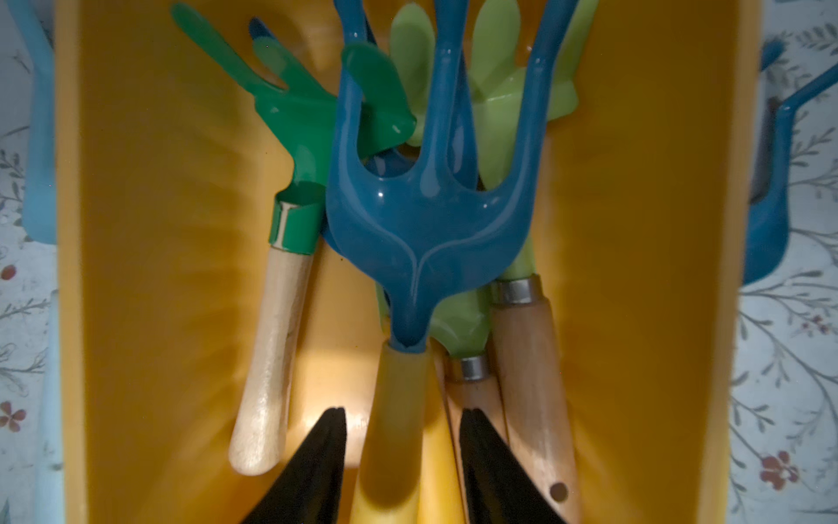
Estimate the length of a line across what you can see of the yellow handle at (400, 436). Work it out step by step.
Actual size ≈ 1.6 cm
Endpoints: (367, 433), (422, 438)
Apparent size = √((422 − 367)² + (438 − 433)²) = 55 px
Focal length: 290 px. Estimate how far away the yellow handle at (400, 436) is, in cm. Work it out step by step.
Depth = focal length × actual size ÷ apparent size = 290 × 1.6 ÷ 55 = 8.4 cm
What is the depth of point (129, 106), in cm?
8.6
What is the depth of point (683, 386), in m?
0.081
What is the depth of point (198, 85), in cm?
11.1
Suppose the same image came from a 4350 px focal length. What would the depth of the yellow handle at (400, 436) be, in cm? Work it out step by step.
Depth = focal length × actual size ÷ apparent size = 4350 × 1.6 ÷ 55 = 126.5 cm
